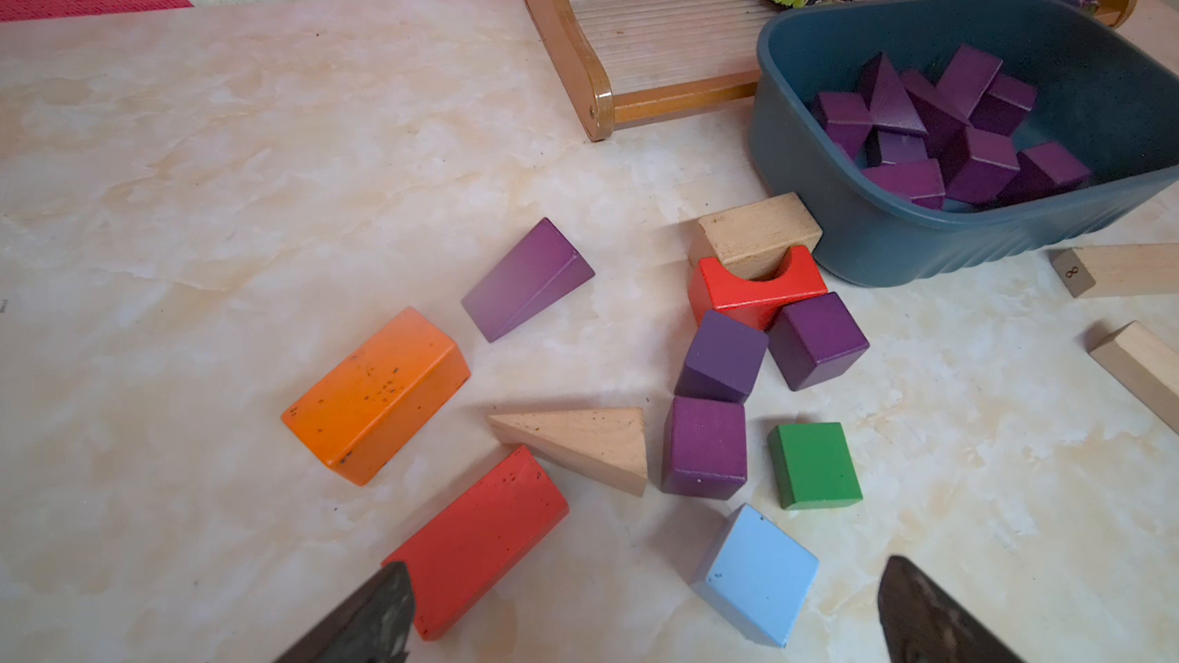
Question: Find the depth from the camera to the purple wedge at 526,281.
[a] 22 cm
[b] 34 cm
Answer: a

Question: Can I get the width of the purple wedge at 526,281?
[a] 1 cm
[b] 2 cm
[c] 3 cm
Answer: c

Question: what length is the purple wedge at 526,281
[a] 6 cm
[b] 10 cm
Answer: a

